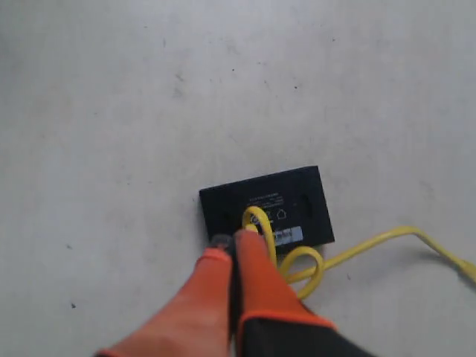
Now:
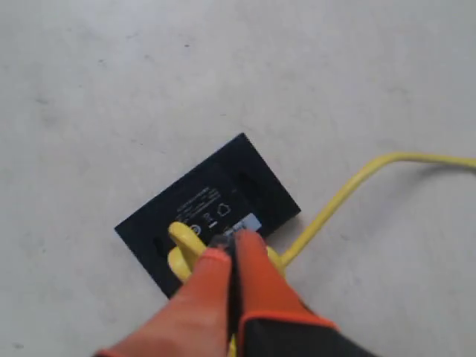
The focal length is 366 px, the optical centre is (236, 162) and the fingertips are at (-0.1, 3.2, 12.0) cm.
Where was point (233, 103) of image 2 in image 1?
[311, 141]
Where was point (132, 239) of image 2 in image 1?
[207, 205]
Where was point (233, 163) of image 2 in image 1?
[302, 184]
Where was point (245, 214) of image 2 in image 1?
[294, 225]
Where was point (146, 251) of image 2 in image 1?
[214, 220]
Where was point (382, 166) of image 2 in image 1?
[405, 234]
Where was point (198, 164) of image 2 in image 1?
[274, 173]
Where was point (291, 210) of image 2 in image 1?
[327, 238]
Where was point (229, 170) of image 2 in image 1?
[296, 188]
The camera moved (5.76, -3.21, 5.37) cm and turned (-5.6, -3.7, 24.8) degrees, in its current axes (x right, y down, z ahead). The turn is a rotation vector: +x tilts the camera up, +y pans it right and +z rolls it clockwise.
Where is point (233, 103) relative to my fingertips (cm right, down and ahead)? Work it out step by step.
Match in image 1: (311, 141)
Lens distortion: small
With the camera's turn undone = (311, 141) rotated by (5.6, 3.7, -24.8) degrees = (312, 70)
Parallax in x = 312 - 233 = 79 px
Pixels from centre = 312 - 236 = 76 px
Depth = (focal length · move right - pixels from centre · move ahead) / parallax = (366 · 5.76 - 76 · 5.37) / 79 = (2108.16 - 408.12) / 79 = 1700.04 / 79 = 21.5 cm
Right of the camera = (x - centre x) · depth / focal length = (233 - 236) · 21.5 / 366 = -0.2 cm
Down from the camera = (y - centre y) · depth / focal length = (103 - 162) · 21.5 / 366 = -3.5 cm
Offset = (right, down, depth) - fingertips = (-0.2, -3.5, 21.5) - (-0.1, 3.2, 12.0) = (-0.1, -6.7, 9.5) cm
Between the fingers? no
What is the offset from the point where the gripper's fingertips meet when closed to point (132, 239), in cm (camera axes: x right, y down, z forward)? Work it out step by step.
Match in image 1: (207, 205)
Lens distortion: small
With the camera's turn undone = (207, 205) rotated by (5.6, 3.7, -24.8) degrees = (243, 173)
Parallax in x = 243 - 132 = 111 px
Pixels from centre = 243 - 236 = 7 px
Depth = (focal length · move right - pixels from centre · move ahead) / parallax = (366 · 5.76 - 7 · 5.37) / 111 = (2108.16 - 37.59) / 111 = 2070.57 / 111 = 18.7 cm
Right of the camera = (x - centre x) · depth / focal length = (132 - 236) · 18.7 / 366 = -5.3 cm
Down from the camera = (y - centre y) · depth / focal length = (239 - 162) · 18.7 / 366 = 3.9 cm
Offset = (right, down, depth) - fingertips = (-5.3, 3.9, 18.7) - (-0.1, 3.2, 12.0) = (-5.2, 0.7, 6.7) cm
Between the fingers? no
